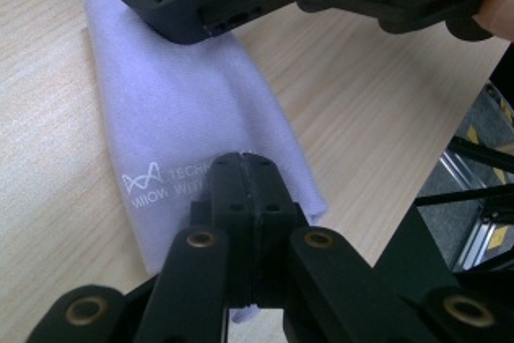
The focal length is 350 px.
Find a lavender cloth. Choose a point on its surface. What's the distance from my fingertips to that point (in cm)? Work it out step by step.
Where the fingertips would meet: at (237, 184), depth ≈ 11.4 cm
Lavender cloth: at (192, 108), depth ≈ 9.5 cm
Ahead = object depth - fingertip depth = 9.5 - 11.4 = -1.9 cm
Right of the fingertips ≈ -1.3 cm
Down from the fingertips ≈ -2.2 cm
Total distance = sqrt(ahead^2 + right^2 + down^2) = sqrt((-1.9)^2 + (-1.3)^2 + (-2.2)^2) = 3.2 cm
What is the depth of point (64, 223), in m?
0.11
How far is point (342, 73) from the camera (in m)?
0.16
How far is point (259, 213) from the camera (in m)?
0.07
